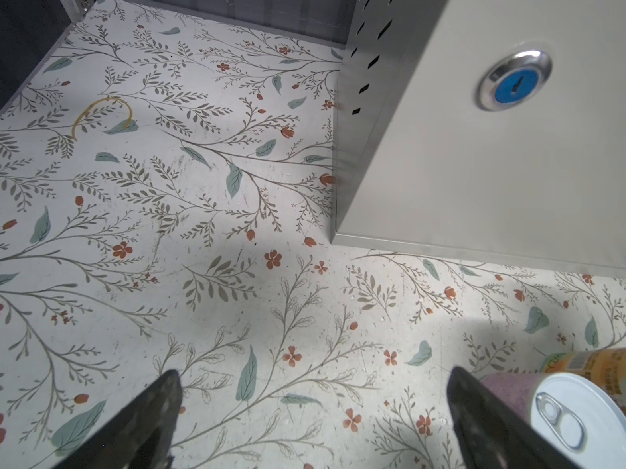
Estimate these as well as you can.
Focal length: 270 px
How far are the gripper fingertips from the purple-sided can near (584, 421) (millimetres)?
approximately 200 millimetres
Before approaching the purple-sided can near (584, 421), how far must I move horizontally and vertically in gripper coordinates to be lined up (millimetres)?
right: 174 millimetres; down: 91 millimetres
